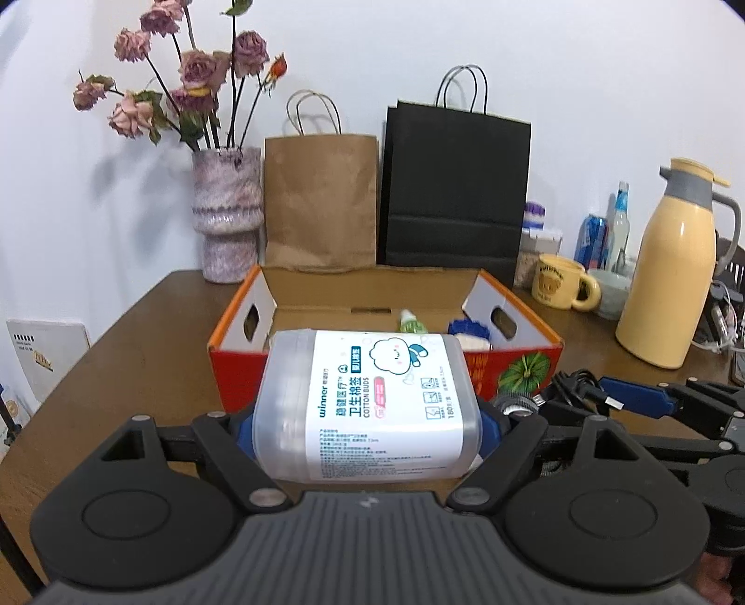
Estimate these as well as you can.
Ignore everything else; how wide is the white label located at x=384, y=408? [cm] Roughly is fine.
5 cm
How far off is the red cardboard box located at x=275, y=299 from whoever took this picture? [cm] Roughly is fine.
49 cm
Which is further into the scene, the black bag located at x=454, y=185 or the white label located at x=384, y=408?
the black bag
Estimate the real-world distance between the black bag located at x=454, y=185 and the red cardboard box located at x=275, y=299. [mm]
346 mm
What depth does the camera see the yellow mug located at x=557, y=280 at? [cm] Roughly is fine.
56 cm
